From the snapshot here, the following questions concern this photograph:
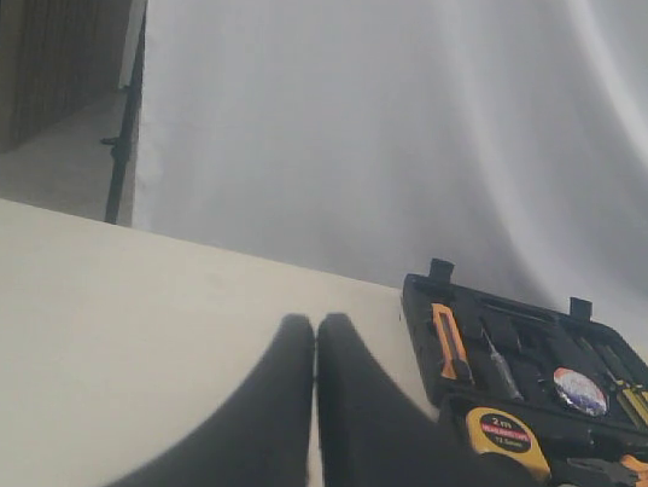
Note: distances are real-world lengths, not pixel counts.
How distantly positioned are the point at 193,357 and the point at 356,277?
345mm

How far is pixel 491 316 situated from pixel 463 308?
2.7 cm

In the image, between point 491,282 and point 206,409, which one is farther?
point 491,282

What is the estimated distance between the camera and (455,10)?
0.617 m

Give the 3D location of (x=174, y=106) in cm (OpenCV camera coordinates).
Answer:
(-17.0, -15.5, 66.9)

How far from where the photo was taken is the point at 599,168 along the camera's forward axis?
2.226 feet

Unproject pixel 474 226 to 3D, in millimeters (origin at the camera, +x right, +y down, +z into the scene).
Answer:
(181, -21, 714)

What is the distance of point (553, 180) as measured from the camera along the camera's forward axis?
690mm

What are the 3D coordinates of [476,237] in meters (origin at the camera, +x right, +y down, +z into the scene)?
(0.183, -0.008, 0.720)

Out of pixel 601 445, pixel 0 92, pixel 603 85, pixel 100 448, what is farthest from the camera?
pixel 0 92

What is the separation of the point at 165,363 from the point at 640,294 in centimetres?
58.8

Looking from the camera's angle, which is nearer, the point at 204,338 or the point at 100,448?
the point at 100,448

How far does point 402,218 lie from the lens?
725mm

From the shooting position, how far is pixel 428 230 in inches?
28.61

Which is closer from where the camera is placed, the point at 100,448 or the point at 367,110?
the point at 100,448

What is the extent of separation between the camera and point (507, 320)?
0.567 metres

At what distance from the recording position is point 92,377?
1.323ft

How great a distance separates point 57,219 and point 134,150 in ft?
0.703

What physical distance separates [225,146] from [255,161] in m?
0.039

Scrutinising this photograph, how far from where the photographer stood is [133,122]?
74.7 cm

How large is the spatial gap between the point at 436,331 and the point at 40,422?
12.34 inches

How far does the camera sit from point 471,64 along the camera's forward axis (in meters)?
0.639

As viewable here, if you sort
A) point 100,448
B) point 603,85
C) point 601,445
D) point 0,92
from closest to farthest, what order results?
point 100,448, point 601,445, point 603,85, point 0,92
